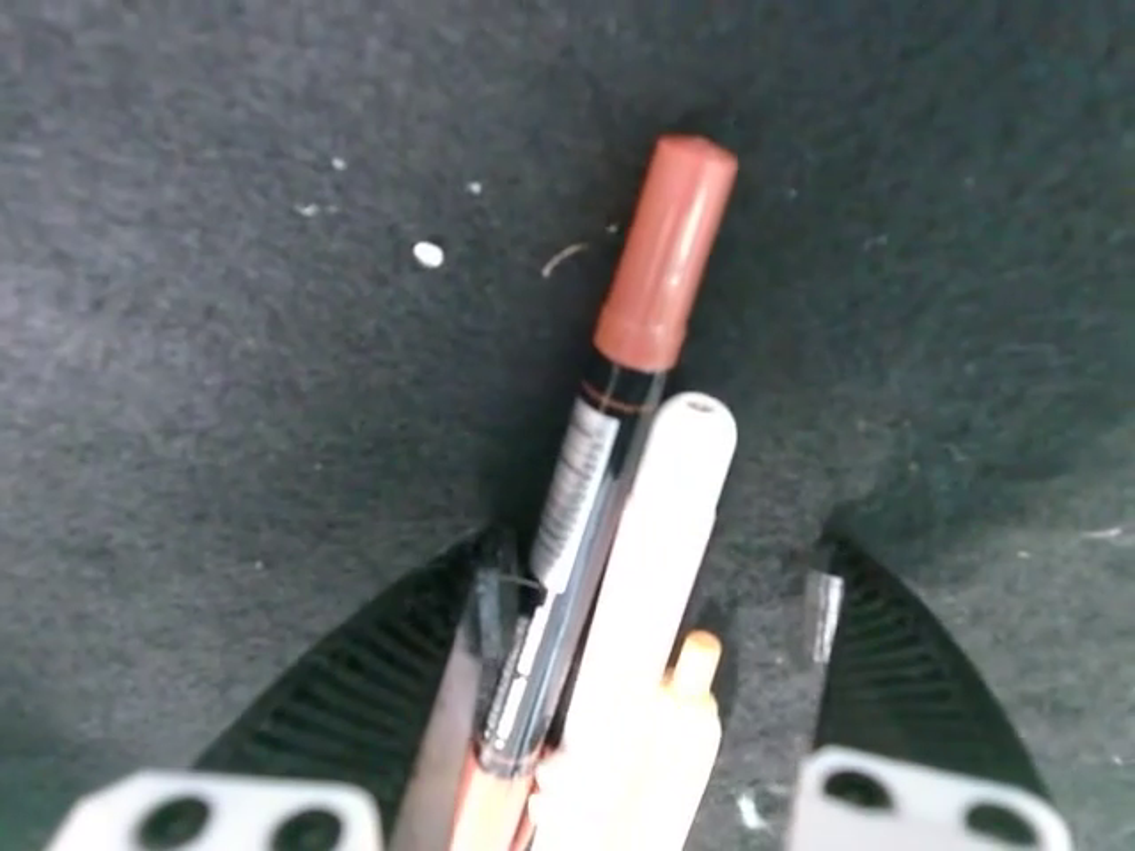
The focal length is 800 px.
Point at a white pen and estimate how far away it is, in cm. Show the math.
Pixel: (664, 532)
Endpoints: (606, 562), (691, 588)
Span in pixels = √((691 - 606)² + (588 - 562)²) = 89 px
Actual span ≈ 1.4 cm
Distance from the camera = focal length × actual span / span in pixels = 800 × 1.4 / 89 = 12.6 cm
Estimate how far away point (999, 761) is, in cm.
8.2
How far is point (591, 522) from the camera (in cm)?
11.8
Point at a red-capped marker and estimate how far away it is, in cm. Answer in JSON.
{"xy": [649, 302], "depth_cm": 10.3}
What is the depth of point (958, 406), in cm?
11.6
